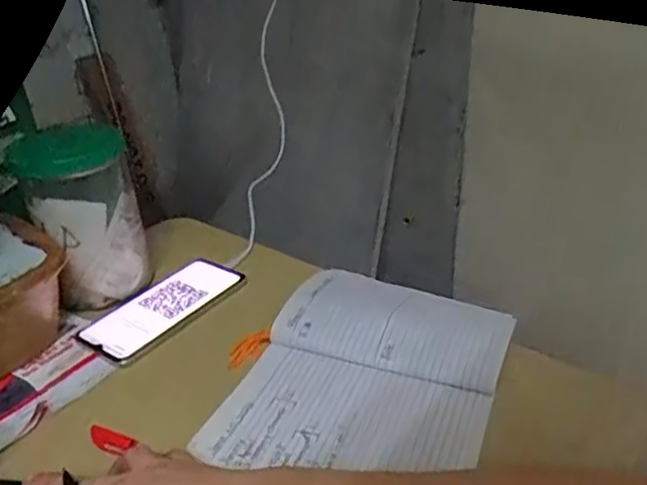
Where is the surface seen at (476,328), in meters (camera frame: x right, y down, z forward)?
(0.140, 0.079, 0.554)

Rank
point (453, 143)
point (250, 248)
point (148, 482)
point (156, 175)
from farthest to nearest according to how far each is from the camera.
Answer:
1. point (156, 175)
2. point (453, 143)
3. point (250, 248)
4. point (148, 482)

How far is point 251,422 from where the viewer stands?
465 millimetres

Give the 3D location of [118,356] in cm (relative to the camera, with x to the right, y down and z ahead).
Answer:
(-17.8, 9.9, 54.0)

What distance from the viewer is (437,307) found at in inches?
22.71

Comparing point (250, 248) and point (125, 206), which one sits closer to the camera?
point (125, 206)

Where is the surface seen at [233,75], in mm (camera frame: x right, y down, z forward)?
(-162, -301, 1113)

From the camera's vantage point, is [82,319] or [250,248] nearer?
[82,319]

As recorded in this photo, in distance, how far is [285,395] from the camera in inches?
19.21

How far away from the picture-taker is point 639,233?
0.318 metres

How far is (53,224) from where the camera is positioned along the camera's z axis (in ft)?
1.841

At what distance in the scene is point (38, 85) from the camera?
1541 millimetres

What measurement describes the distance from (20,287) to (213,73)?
0.772 metres

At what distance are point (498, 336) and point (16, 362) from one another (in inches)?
16.65

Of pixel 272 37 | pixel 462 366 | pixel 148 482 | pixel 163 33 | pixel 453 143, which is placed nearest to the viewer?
pixel 148 482

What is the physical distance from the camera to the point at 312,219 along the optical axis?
1365 mm

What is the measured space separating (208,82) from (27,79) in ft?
1.946

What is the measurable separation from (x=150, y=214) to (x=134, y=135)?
8.39 inches

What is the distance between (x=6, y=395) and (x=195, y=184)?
2.889 ft

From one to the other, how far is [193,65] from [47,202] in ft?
2.615

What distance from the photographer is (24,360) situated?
1.818 ft

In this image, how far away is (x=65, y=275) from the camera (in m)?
0.583

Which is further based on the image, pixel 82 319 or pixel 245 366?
pixel 82 319
